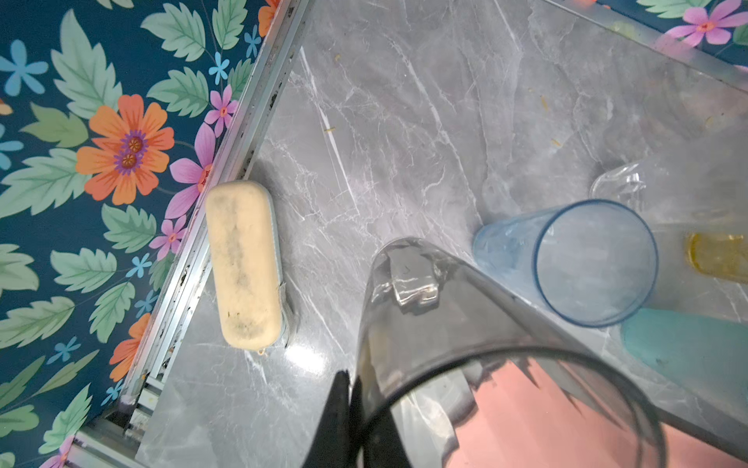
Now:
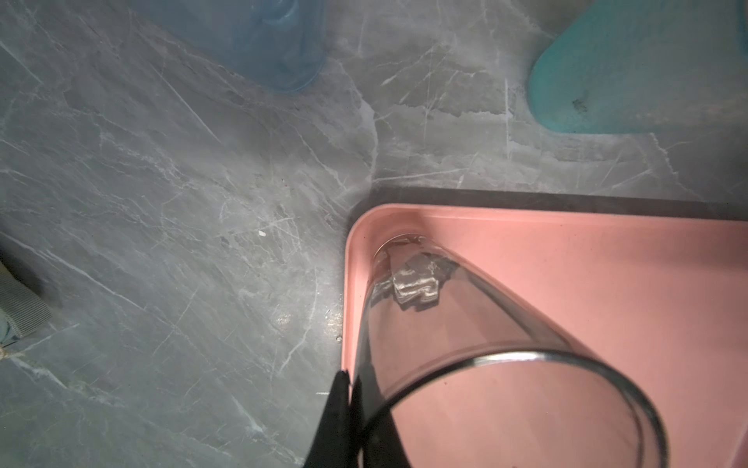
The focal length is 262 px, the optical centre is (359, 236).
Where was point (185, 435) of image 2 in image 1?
hidden
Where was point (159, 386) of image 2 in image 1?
hidden
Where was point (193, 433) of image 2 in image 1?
hidden
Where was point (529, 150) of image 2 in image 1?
[613, 359]
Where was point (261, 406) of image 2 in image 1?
hidden
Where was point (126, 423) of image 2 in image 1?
[289, 426]
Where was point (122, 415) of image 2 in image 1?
[290, 419]
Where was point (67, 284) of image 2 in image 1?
[308, 320]
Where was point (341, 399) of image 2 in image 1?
on the gripper
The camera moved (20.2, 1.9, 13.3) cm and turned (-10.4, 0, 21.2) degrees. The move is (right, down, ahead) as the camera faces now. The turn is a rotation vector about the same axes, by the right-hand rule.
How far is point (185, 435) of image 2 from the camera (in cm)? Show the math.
Match in image 1: hidden, so can't triangulate
Depth: about 24.4 cm
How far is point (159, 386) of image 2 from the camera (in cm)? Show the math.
Match in image 1: hidden, so can't triangulate
Depth: about 23.3 cm
